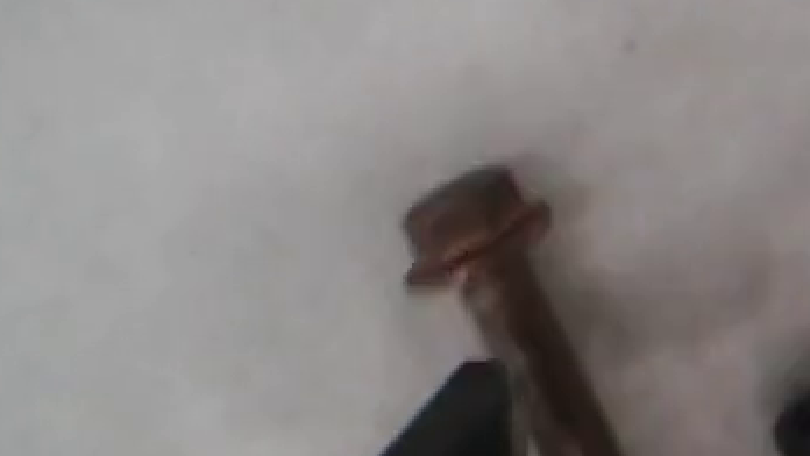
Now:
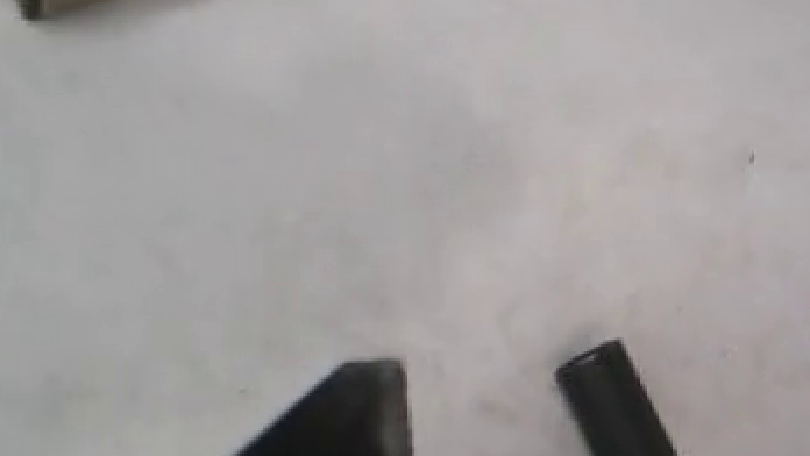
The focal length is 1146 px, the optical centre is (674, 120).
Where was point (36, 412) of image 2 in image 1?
out of view
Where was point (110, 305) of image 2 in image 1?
[96, 291]
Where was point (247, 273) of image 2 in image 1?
[306, 224]
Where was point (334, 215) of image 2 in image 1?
[438, 120]
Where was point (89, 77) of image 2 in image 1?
out of view
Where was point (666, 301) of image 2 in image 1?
out of view
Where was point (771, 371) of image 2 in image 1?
out of view
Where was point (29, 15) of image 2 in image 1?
out of view
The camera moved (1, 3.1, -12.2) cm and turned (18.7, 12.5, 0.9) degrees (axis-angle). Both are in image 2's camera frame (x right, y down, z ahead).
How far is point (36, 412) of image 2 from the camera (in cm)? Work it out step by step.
Match in image 1: out of view, so can't triangulate
Estimated depth ~ 22.8 cm
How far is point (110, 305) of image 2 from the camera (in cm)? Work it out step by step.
Match in image 1: (96, 291)
Lens distortion: small
With the camera's turn undone = (96, 291) rotated by (-18.7, -12.5, -0.9) degrees = (-363, 793)
Shift in y = 793 - 305 = 488 px
Pixels from centre = 793 - 120 = 673 px
Depth = (focal length * move down - pixels from centre * move ahead) / shift = (1146 * 3.1 - 673 * (-12.2)) / 488 = (3552.6 - (-8210.6)) / 488 = 11763.2 / 488 = 24.1 cm
